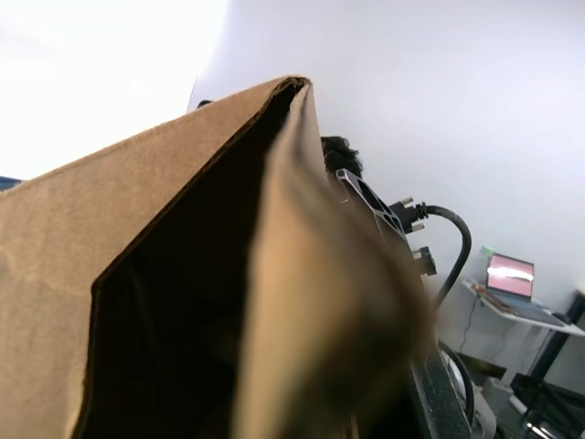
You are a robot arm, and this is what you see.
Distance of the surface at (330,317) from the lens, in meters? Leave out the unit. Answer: 0.065
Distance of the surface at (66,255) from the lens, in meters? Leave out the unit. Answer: 0.065
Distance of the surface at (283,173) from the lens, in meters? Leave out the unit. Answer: 0.077
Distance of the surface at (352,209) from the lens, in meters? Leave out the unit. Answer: 0.150
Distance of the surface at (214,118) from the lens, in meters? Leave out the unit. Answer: 0.069
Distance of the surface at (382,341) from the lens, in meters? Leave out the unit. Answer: 0.068
